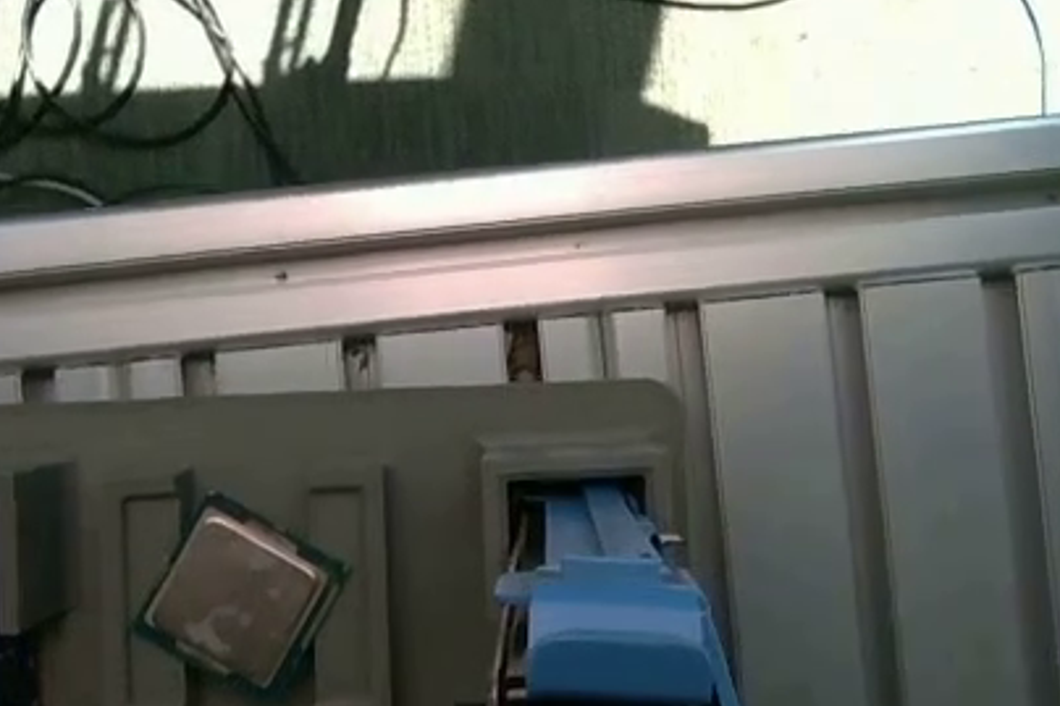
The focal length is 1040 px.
Would turning the camera to the left make the processor chip near (242,597) drift toward the edge of the frame?
no
The processor chip near (242,597) would vanish from the frame earliest under a pan in which direction, left or right?
right
